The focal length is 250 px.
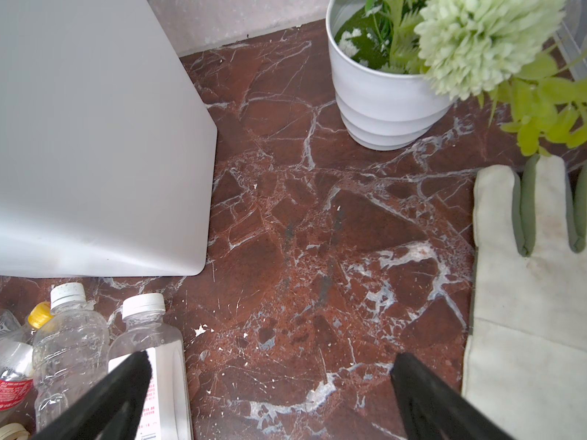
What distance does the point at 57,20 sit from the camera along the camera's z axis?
0.118 m

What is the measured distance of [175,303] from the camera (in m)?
0.271

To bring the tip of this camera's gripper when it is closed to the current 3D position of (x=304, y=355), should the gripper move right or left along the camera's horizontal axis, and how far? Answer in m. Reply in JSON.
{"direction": "right", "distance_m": 0.020}

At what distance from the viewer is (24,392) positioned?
240 mm

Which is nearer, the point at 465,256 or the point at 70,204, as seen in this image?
the point at 70,204

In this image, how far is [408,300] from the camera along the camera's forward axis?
24.2 centimetres

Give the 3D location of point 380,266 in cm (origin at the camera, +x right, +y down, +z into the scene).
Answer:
(8.4, 4.3, 25.5)

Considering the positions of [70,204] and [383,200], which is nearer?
[70,204]

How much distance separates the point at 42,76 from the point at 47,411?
0.256m

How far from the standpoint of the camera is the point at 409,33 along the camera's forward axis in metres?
0.175

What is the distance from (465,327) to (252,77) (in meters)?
0.370

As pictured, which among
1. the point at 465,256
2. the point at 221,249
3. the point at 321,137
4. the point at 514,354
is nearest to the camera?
the point at 514,354

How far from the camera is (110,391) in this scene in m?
0.067

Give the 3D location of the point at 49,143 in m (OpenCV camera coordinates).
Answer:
(-0.123, -0.036, 0.113)

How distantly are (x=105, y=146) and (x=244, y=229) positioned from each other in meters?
0.162

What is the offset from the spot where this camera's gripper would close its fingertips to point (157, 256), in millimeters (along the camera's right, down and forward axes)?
(-105, -22, 105)

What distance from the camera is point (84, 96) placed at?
132 mm

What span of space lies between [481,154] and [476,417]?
0.276 m

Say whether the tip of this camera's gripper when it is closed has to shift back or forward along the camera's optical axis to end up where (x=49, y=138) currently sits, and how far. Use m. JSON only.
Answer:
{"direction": "forward", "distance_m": 0.020}

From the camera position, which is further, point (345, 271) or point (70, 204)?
point (345, 271)

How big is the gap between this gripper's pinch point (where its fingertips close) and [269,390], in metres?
0.172

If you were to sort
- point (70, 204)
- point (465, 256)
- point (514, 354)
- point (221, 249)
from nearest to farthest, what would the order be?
point (70, 204) < point (514, 354) < point (465, 256) < point (221, 249)

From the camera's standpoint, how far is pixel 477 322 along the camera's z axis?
0.224 meters

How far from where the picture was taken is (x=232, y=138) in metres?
0.327

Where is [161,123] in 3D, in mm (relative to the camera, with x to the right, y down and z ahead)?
(-115, -78, 205)

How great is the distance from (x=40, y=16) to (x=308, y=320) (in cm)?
27.0

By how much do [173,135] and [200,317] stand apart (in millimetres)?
179
